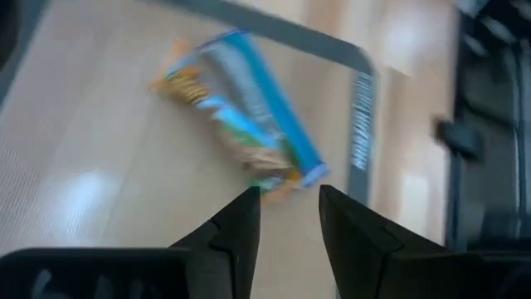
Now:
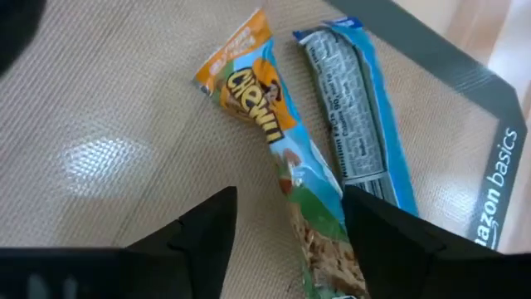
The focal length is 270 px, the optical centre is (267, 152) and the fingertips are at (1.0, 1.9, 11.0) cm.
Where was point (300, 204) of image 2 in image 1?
[229, 131]
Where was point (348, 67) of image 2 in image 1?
[237, 58]
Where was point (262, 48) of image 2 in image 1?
[184, 58]
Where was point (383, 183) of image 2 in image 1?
[275, 117]
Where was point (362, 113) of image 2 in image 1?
[251, 81]
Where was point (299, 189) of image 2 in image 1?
[224, 121]
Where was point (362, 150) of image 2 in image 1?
[258, 103]
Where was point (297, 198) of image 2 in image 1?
[225, 127]
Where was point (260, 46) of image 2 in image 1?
[183, 58]
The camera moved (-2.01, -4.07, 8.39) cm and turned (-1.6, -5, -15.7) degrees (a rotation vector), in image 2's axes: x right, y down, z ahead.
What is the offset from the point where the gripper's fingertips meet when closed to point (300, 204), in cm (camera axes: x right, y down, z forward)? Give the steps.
Same point in image 1: (229, 131)
Lens distortion: small
Corrected for the turn = (229, 131) rotated by (1.6, 5, 15.7) degrees = (260, 117)
Disparity in y = 117 - 204 = -87 px
Pixels from centre = 117 - 152 = -35 px
Depth = (focal length * move down - pixels from centre * move ahead) / disparity = (270 * (-4.07) - (-35) * 8.39) / (-87) = (-1098.9 - (-293.65)) / (-87) = -805.25 / (-87) = 9.3 cm
Right of the camera = (x - centre x) * depth / focal length = (300 - 267) * 9.3 / 270 = 1.1 cm
Down from the camera = (y - centre y) * depth / focal length = (204 - 152) * 9.3 / 270 = 1.8 cm
Offset = (right, down, depth) - fingertips = (1.1, 1.8, 9.3) - (1.0, 1.9, 11.0) = (0.1, -0.1, -1.7) cm
Is that point where the fingertips would close? yes
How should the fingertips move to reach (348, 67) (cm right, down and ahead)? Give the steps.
Same point in image 1: (237, 58)
Lens distortion: small
Corrected for the turn = (237, 58) rotated by (1.6, 5, 15.7) degrees = (288, 48)
Disparity in x = 288 - 348 = -60 px
Pixels from centre = 288 - 267 = 21 px
Depth = (focal length * move right - pixels from centre * move ahead) / disparity = (270 * (-2.01) - 21 * 8.39) / (-60) = (-542.7 - 176.19) / (-60) = -718.89 / (-60) = 12.0 cm
Right of the camera = (x - centre x) * depth / focal length = (348 - 267) * 12.0 / 270 = 3.6 cm
Down from the camera = (y - centre y) * depth / focal length = (67 - 152) * 12.0 / 270 = -3.8 cm
Offset = (right, down, depth) - fingertips = (3.6, -3.8, 12.0) - (1.0, 1.9, 11.0) = (2.6, -5.7, 1.0) cm
Is that point where the fingertips would close? no
